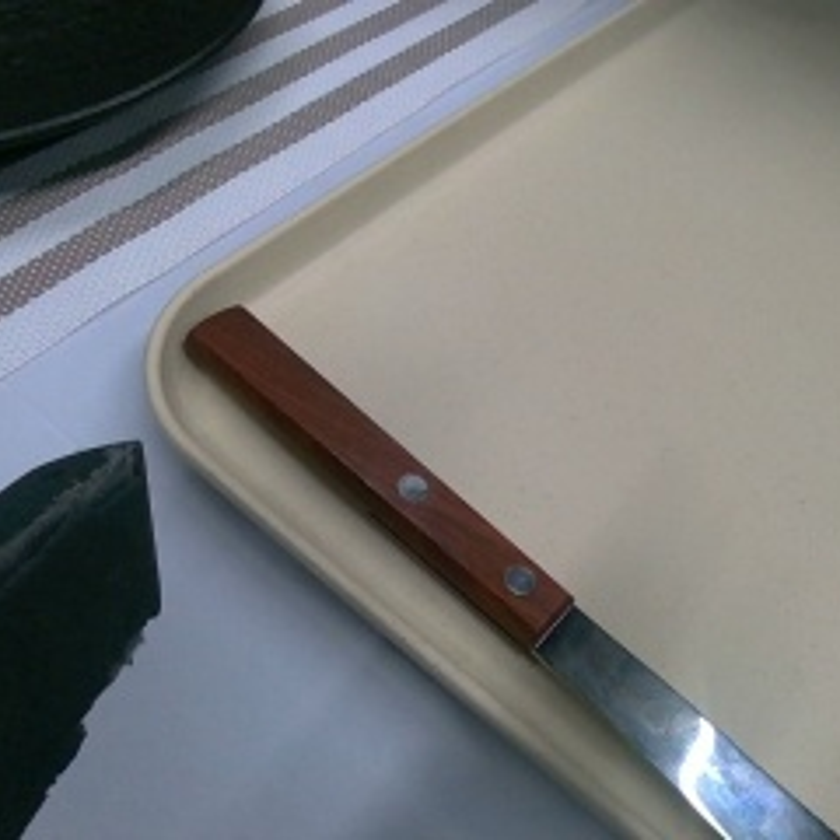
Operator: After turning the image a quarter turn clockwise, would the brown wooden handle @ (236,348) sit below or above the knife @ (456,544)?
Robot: above
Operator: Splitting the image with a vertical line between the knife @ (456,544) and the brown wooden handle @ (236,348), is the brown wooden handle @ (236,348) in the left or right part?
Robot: left
